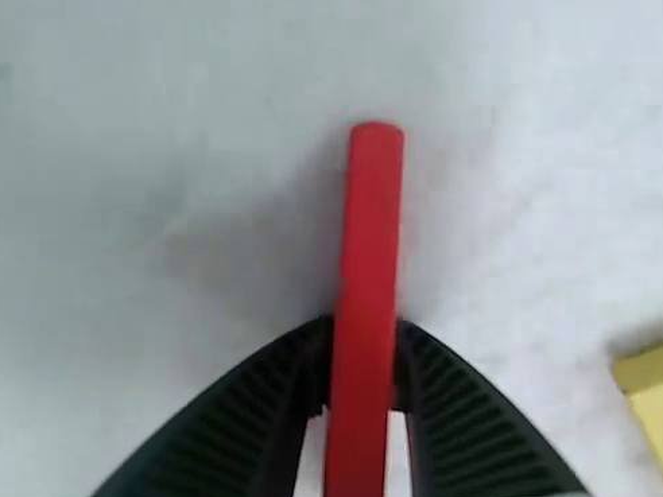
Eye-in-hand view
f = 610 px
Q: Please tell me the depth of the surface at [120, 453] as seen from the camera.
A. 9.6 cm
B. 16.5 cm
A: B
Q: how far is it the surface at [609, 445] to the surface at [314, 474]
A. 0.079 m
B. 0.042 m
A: A
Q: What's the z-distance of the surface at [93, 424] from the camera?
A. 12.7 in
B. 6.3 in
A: B
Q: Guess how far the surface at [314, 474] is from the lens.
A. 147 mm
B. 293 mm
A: A
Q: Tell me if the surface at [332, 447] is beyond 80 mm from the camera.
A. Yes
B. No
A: A
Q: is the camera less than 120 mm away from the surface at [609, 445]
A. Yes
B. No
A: B
